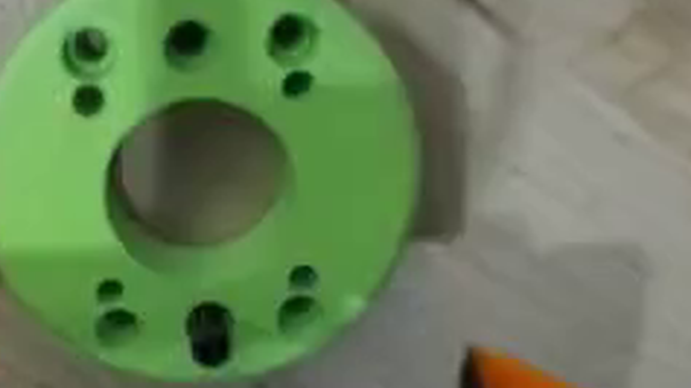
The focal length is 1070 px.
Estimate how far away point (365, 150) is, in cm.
20.8
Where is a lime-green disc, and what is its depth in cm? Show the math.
Pixel: (196, 24)
Edge pixels: (3, 70), (392, 264)
Size in the image = √((392 - 3)² + (264 - 70)²) = 435 px
Physical size ≈ 8.6 cm
Distance from the camera = focal length · physical size / size in the image = 1070 · 8.6 / 435 = 21.2 cm
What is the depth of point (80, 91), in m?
0.20
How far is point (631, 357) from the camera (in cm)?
25.3
